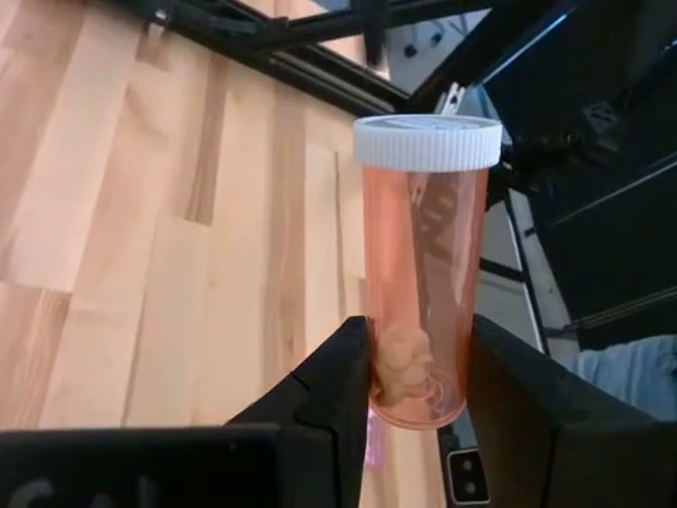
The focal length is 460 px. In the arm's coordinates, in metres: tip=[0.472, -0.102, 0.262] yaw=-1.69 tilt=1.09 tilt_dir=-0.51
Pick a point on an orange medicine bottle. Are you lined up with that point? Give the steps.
Orange medicine bottle: at (418, 268)
Spot straight below the gripper: (146, 484)
Offset right in the image: about -0.020 m (as if seen from straight overhead; perspective puts the point's pixel right of the landing spot)
Offset up in the image: about -0.001 m
Image right, in the arm's axes = (cos(yaw), sin(yaw)) = (cos(-1.69), sin(-1.69)) = (-0.119, -0.993)
Image up, in the arm's axes = (-sin(yaw), cos(yaw)) = (0.993, -0.119)
Move = offset right * image right + offset up * image up = -0.020 * (-0.119, -0.993) + (-0.001) * (0.993, -0.119) = (0.001, 0.020) m
Goal = tip + move = (0.472, -0.102) + (0.001, 0.020) = (0.473, -0.082) m
Distance to move = sqrt(0.001^2 + 0.020^2) = 0.02002 m
Lined up (within 0.02 m)? 0.02002 >= 0.02, so no
